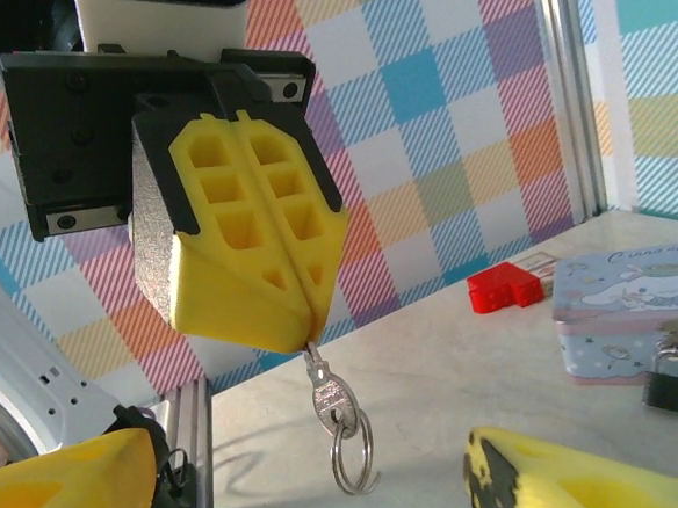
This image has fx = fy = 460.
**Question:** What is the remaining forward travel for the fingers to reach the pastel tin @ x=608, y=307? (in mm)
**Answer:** It's 286 mm.

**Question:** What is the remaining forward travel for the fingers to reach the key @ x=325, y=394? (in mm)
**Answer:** It's 21 mm.

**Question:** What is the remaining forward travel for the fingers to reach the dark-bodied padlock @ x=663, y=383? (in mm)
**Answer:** It's 230 mm.

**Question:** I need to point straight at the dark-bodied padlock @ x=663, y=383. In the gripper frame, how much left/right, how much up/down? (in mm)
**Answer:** Move 296 mm right and 169 mm down.

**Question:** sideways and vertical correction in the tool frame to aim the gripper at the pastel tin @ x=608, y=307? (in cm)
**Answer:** Move 27.3 cm right and 12.9 cm down.

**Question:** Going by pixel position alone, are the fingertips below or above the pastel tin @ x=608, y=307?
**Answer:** The fingertips appear below the pastel tin @ x=608, y=307 in the frame.

